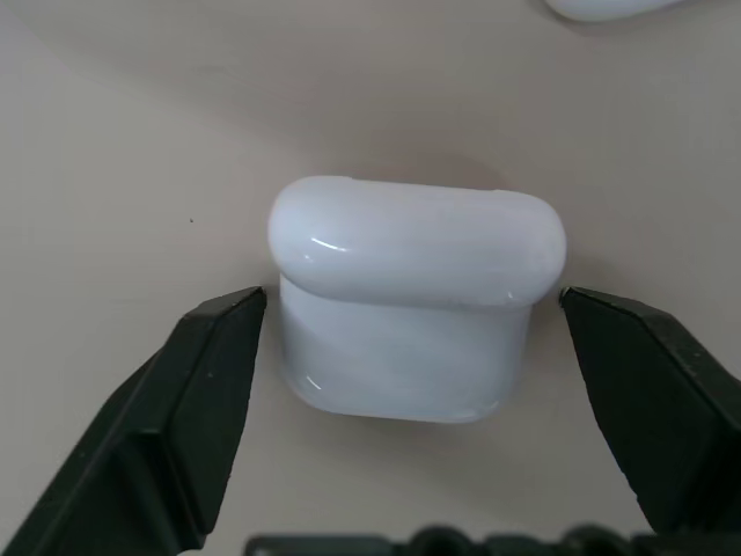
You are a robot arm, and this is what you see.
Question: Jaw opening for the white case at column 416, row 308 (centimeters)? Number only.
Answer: 4.8

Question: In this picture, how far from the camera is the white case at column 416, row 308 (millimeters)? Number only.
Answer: 85

